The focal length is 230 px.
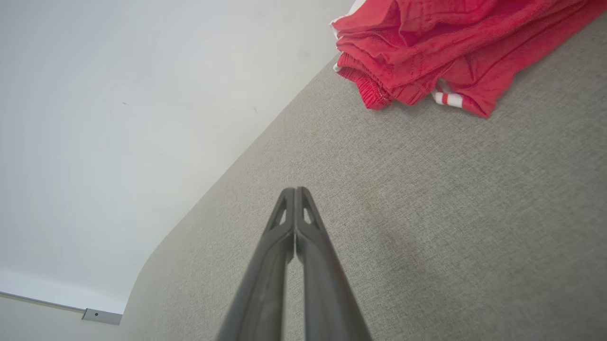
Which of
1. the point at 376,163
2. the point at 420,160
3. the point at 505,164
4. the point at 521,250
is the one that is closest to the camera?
the point at 521,250

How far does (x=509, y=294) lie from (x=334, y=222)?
12.9 centimetres

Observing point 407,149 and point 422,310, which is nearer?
point 422,310

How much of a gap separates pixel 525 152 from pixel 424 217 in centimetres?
7.1

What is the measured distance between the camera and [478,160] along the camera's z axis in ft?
0.503

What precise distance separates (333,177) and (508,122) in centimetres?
14.6

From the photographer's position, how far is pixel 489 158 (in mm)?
149

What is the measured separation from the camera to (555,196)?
119 millimetres

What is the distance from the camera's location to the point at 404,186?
7.17 inches

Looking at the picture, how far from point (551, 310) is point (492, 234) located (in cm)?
4.4

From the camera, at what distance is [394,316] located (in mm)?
148

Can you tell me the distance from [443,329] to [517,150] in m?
0.118

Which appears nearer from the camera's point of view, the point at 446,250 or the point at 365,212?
the point at 446,250

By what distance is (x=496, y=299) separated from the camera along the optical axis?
0.118 m

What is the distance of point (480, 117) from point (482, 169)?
0.143 ft

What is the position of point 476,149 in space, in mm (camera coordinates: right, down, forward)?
(120, -27, 157)

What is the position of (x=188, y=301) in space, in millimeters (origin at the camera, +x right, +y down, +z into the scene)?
(-171, 170, 340)

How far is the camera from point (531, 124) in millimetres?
140

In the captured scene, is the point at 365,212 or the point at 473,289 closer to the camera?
the point at 473,289

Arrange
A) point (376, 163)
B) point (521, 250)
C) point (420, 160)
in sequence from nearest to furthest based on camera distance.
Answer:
1. point (521, 250)
2. point (420, 160)
3. point (376, 163)

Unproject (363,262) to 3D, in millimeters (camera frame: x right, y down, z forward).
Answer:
(46, 58, 178)

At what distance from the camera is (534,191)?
0.126 m

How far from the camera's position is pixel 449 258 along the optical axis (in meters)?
0.141
